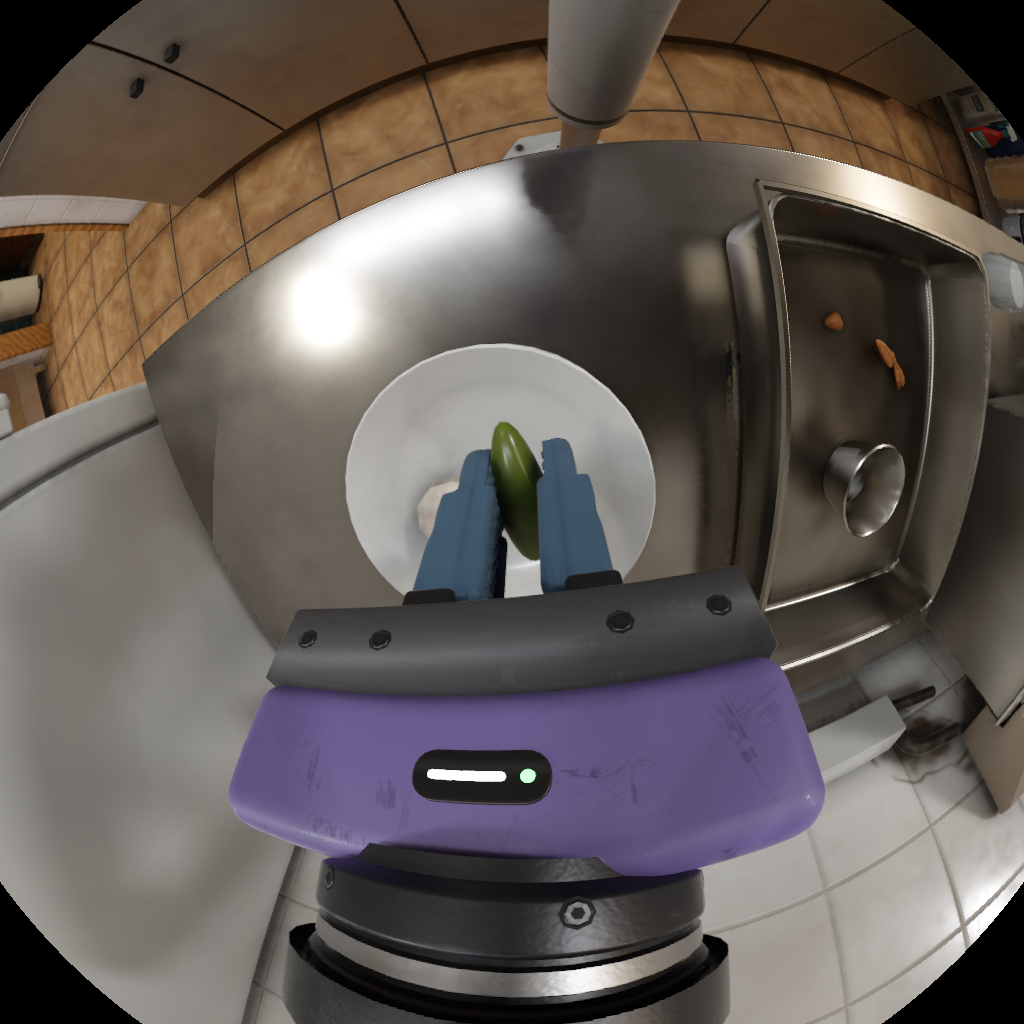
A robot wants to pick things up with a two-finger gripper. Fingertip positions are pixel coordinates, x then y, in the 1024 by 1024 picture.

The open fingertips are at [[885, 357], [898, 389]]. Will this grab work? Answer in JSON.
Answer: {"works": false, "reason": "finger_hits_object"}

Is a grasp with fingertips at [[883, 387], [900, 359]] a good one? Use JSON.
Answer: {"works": true}

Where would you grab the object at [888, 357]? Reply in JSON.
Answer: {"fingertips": [[876, 375], [892, 346]]}

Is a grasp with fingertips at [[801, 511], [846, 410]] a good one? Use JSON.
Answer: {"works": false, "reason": "slips"}

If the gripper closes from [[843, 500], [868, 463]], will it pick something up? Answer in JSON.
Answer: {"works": false, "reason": "too_narrow"}

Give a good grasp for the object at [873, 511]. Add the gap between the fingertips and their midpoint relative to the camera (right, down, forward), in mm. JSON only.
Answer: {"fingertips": [[829, 523], [873, 430]], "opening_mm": 90, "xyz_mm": [286, -29, 228]}

